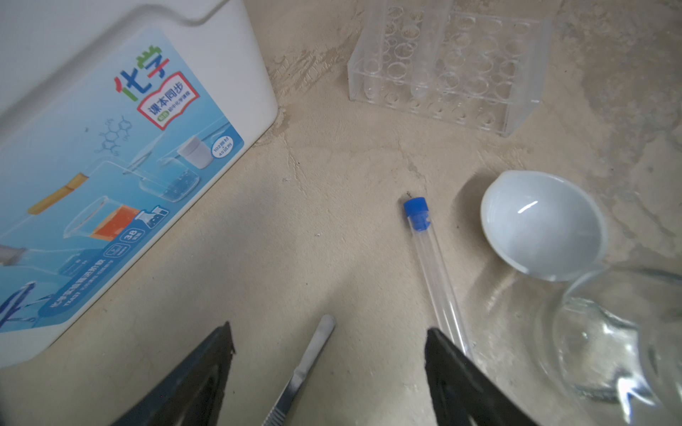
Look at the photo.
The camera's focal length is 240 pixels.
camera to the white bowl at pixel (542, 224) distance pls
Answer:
0.155 meters
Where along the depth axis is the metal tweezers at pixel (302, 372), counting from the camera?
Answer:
0.155 meters
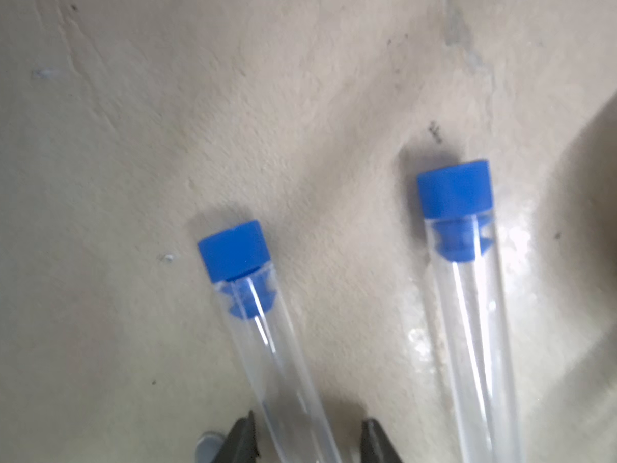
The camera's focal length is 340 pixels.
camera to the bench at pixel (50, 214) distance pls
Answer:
0.093 meters
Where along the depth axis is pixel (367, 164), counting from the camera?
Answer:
0.088 meters
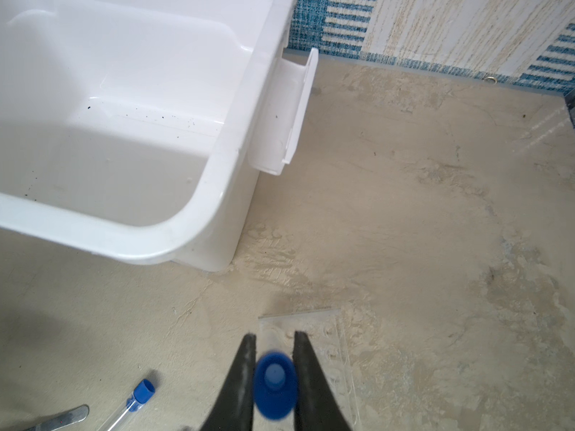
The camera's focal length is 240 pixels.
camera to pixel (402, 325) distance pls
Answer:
0.254 meters
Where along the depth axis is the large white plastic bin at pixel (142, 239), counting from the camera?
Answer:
0.094 meters
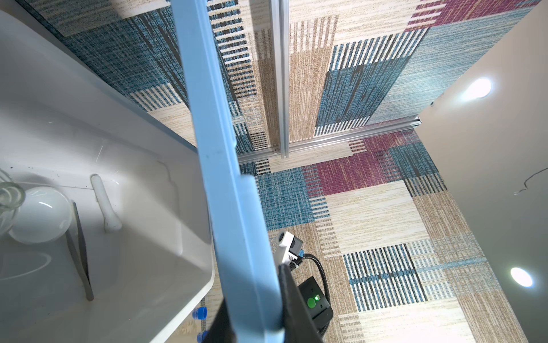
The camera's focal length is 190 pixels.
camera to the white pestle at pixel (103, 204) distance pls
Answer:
0.328 meters
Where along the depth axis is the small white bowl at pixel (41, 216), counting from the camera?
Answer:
0.242 meters
